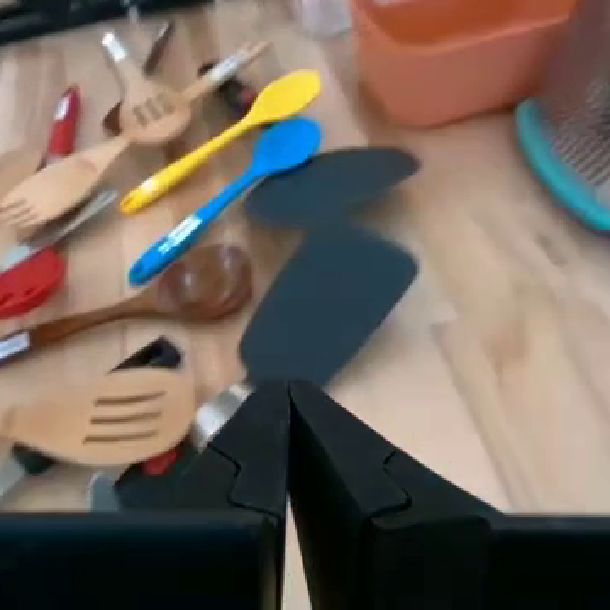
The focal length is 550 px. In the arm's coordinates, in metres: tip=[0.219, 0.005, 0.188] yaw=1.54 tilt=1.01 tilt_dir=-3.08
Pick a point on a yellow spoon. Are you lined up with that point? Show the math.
Yellow spoon: pixel (234, 126)
Going straight down, the gripper lands at: (312, 595)
Gap right in the image: about -0.038 m
Gap up in the image: about 0.353 m
Image right, in the arm's axes = (cos(yaw), sin(yaw)) = (cos(1.54), sin(1.54)) = (0.031, 1.000)
Image up, in the arm's axes = (-sin(yaw), cos(yaw)) = (-1.000, 0.031)
Move = gap right * image right + gap up * image up = -0.038 * (0.031, 1.000) + 0.353 * (-1.000, 0.031) = (-0.354, -0.027) m
Goal = tip + move = (0.219, 0.005) + (-0.354, -0.027) = (-0.135, -0.022) m
Distance to move = sqrt((-0.354)^2 + (-0.027)^2) = 0.355 m
Lined up (within 0.02 m)? 0.355 >= 0.02, so no
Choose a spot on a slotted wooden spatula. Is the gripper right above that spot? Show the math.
Slotted wooden spatula: pixel (83, 415)
Going straight down, the gripper lands at: (312, 595)
Gap right in the image: about -0.122 m
Gap up in the image: about 0.088 m
Image right, in the arm's axes = (cos(yaw), sin(yaw)) = (cos(1.54), sin(1.54)) = (0.031, 1.000)
Image up, in the arm's axes = (-sin(yaw), cos(yaw)) = (-1.000, 0.031)
Move = gap right * image right + gap up * image up = -0.122 * (0.031, 1.000) + 0.088 * (-1.000, 0.031) = (-0.092, -0.119) m
Goal = tip + move = (0.219, 0.005) + (-0.092, -0.119) = (0.127, -0.114) m
Distance to move = sqrt((-0.092)^2 + (-0.119)^2) = 0.150 m
Lined up (within 0.02 m)? 0.150 >= 0.02, so no
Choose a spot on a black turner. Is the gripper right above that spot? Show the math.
Black turner: pixel (327, 305)
Going straight down, the gripper lands at: (312, 595)
Gap right in the image: about 0.022 m
Gap up in the image: about 0.160 m
Image right, in the arm's axes = (cos(yaw), sin(yaw)) = (cos(1.54), sin(1.54)) = (0.031, 1.000)
Image up, in the arm's axes = (-sin(yaw), cos(yaw)) = (-1.000, 0.031)
Move = gap right * image right + gap up * image up = 0.022 * (0.031, 1.000) + 0.160 * (-1.000, 0.031) = (-0.159, 0.027) m
Goal = tip + move = (0.219, 0.005) + (-0.159, 0.027) = (0.060, 0.032) m
Distance to move = sqrt((-0.159)^2 + 0.027^2) = 0.161 m
Lined up (within 0.02 m)? 0.161 >= 0.02, so no
